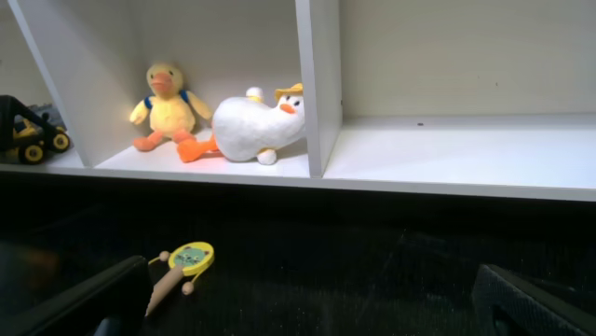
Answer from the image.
Operator: Say the depth of point (422, 35).
(A) 47.2 inches (B) 27.7 inches (C) 16.3 inches
Robot: C
Operator: How far is point (97, 281) from me, looking through this camera?
(A) 3.2 inches (B) 14.5 inches (C) 6.8 inches (D) 30.6 inches
Robot: A
Operator: Can you tell how far point (442, 76) is from the camera?
(A) 17.0 inches (B) 36.4 inches (C) 7.9 inches (D) 78.1 inches
Robot: A
Operator: How far is point (442, 76) from point (33, 84)?
(A) 30.5 inches (B) 127.6 inches (C) 62.3 inches
Robot: A
Operator: Determine whether point (20, 285) is positioned farther from the camera than point (182, 82).
(A) No (B) Yes
Robot: A
Operator: What's the depth to point (33, 84)?
(A) 24.5 inches (B) 34.7 inches (C) 17.4 inches
Robot: A
